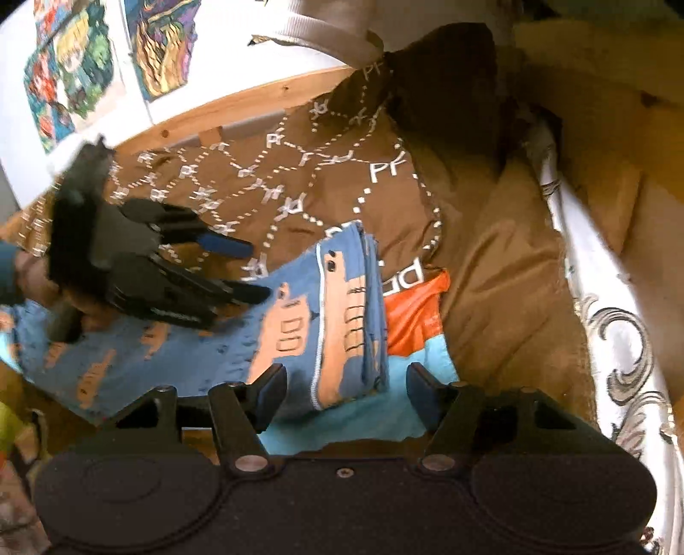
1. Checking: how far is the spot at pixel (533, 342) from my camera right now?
I'd say 13.4 cm.
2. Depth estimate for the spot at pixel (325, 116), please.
Around 38.1 cm.
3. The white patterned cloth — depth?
Depth: 14.8 cm.
